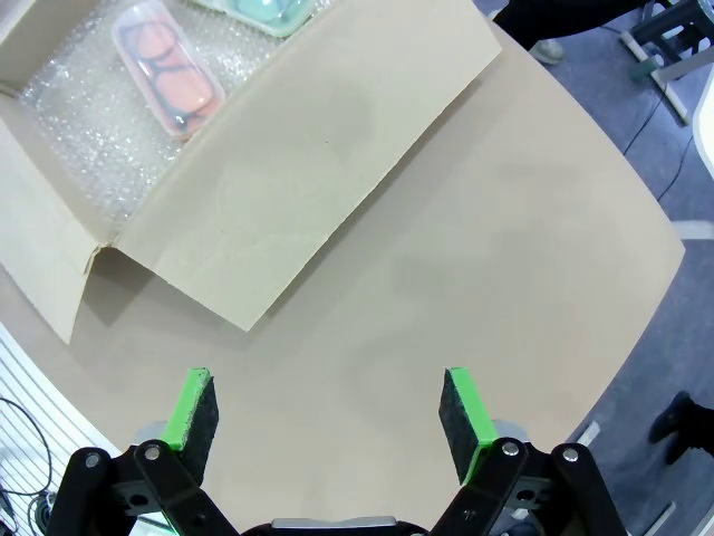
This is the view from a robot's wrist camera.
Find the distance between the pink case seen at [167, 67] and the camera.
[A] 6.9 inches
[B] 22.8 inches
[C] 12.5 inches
C
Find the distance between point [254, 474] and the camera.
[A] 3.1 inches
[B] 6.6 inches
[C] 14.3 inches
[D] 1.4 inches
C
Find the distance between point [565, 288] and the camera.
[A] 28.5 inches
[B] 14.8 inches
B
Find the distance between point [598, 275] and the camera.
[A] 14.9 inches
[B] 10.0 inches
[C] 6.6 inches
A
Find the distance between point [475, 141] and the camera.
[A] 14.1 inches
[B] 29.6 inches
A
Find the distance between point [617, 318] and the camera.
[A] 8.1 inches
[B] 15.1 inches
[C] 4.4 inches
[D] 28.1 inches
B
